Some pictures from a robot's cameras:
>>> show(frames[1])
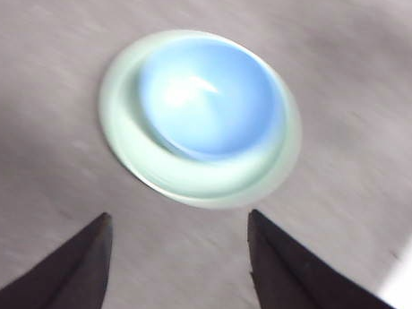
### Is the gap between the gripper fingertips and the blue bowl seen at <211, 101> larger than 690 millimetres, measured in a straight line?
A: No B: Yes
A

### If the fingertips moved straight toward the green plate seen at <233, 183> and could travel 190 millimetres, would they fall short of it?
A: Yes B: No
A

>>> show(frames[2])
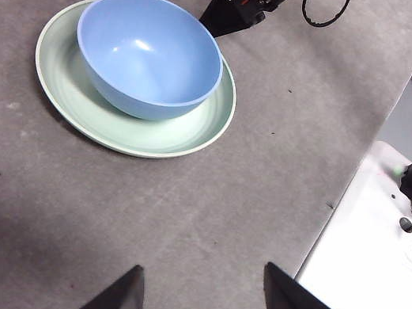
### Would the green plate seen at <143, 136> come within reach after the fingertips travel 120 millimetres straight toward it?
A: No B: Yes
A

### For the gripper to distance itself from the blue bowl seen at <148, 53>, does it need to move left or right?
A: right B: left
A

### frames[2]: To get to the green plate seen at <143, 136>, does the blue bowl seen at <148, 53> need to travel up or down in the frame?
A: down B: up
A

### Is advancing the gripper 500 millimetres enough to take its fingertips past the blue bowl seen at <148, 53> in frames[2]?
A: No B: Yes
B

